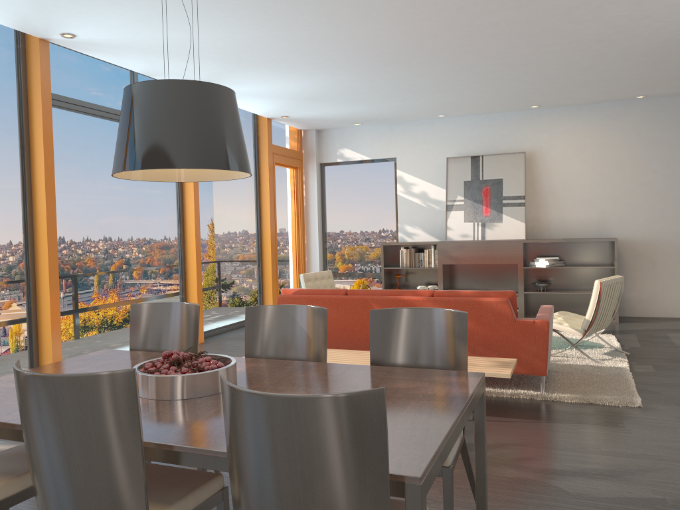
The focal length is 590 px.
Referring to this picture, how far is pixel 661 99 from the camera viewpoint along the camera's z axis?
837 centimetres

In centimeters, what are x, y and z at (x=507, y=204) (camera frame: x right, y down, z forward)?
(254, -68, 894)

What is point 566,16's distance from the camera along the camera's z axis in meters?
5.05

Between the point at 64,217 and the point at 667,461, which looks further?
the point at 64,217

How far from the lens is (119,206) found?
6399mm

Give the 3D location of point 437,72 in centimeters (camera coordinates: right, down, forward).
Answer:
(111, -203, 675)

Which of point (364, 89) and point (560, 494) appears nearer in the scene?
point (560, 494)

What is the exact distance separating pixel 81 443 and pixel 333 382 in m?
1.08

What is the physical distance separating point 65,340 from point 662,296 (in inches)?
307

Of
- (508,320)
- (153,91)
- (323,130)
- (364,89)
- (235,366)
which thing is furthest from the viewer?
(323,130)

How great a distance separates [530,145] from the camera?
9.05 metres

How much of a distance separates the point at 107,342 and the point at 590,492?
4.93 m

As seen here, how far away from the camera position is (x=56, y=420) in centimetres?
170

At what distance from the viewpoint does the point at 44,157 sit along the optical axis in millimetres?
5260

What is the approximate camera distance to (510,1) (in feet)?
15.4

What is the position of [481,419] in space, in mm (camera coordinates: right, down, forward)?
(616, 740, 2570)

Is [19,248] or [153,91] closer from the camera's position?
[153,91]

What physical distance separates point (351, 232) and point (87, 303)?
519cm

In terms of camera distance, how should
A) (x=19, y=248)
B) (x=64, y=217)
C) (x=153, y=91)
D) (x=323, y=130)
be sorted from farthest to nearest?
(x=323, y=130) > (x=64, y=217) > (x=19, y=248) > (x=153, y=91)

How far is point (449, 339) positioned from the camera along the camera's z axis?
280 cm

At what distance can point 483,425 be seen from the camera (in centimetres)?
257

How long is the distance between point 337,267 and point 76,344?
17.3 feet

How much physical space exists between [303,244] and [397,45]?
16.6 feet
